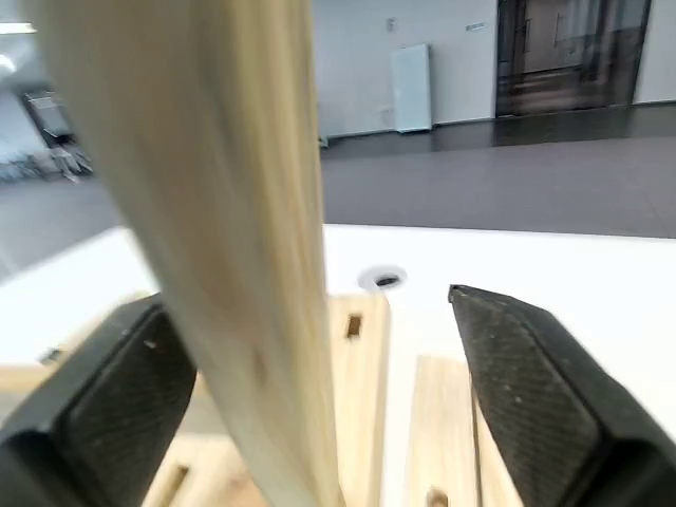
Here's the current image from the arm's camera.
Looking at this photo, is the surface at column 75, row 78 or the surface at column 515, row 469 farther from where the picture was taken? the surface at column 515, row 469
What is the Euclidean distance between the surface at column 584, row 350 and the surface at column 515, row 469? 2.9 cm
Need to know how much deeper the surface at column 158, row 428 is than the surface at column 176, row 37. 2.8 cm
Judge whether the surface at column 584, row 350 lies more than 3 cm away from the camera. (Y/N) Y
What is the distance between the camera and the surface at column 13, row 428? 4.7 cm
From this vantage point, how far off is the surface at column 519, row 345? 6.5 cm
